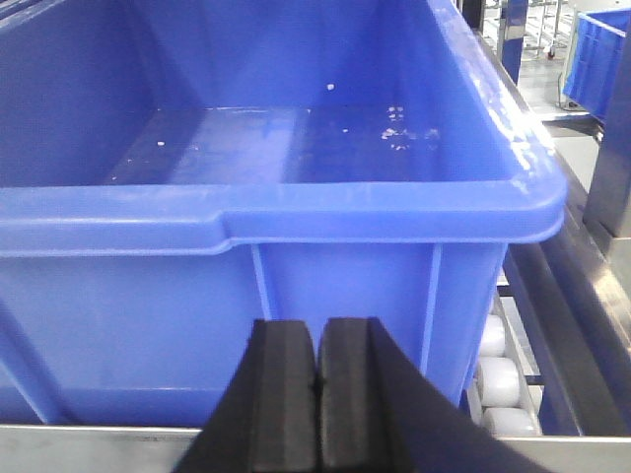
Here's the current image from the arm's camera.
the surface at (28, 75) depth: 39.7cm
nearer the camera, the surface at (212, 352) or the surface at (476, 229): the surface at (476, 229)
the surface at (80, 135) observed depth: 46.7cm
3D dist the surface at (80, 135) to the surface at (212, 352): 32.7cm
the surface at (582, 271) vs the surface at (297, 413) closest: the surface at (297, 413)
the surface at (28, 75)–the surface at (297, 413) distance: 41.9cm
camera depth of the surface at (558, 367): 34.3cm
